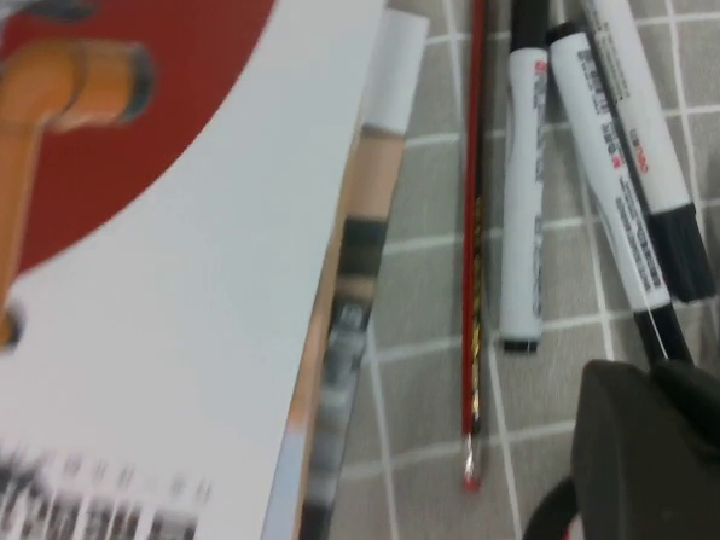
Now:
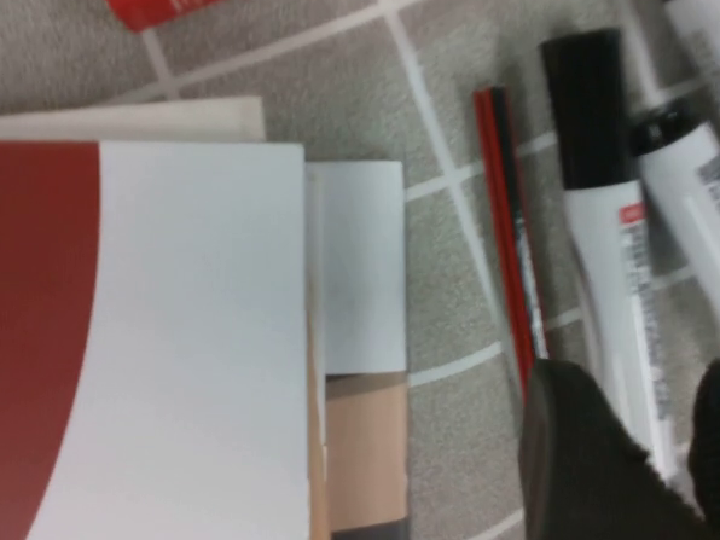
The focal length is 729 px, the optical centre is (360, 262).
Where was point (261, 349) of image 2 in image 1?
[340, 76]
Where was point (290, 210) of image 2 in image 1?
[371, 10]
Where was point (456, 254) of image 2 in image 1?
[445, 78]
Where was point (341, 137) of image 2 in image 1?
[398, 1]
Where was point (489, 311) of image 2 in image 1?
[457, 114]
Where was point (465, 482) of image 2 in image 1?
[425, 206]
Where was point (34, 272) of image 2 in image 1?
[234, 7]
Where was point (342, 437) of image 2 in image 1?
[363, 158]
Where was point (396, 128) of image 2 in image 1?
[428, 5]
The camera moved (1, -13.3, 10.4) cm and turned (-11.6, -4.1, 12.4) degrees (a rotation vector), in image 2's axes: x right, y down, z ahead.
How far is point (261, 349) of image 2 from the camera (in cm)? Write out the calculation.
Same point in image 1: (340, 76)
Lens distortion: small
Corrected for the turn = (340, 76) rotated by (11.6, 4.1, -12.4) degrees = (333, -87)
Parallax in y = -87 − 349 = -436 px
Pixels from centre = -87 − 262 = -349 px
Depth = (focal length × move down − pixels from centre × move ahead) ÷ parallax = (729 × (-13.3) − (-349) × 10.4) ÷ (-436) = (-9695.7 − (-3629.6)) ÷ (-436) = -6066.1 ÷ (-436) = 13.9 cm
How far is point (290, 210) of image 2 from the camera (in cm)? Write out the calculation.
Same point in image 1: (371, 10)
Lens distortion: small
Corrected for the turn = (371, 10) rotated by (11.6, 4.1, -12.4) degrees = (350, -171)
Parallax in y = -171 − 210 = -381 px
Pixels from centre = -171 − 262 = -433 px
Depth = (focal length × move down − pixels from centre × move ahead) ÷ parallax = (729 × (-13.3) − (-433) × 10.4) ÷ (-381) = (-9695.7 − (-4503.2)) ÷ (-381) = -5192.5 ÷ (-381) = 13.6 cm
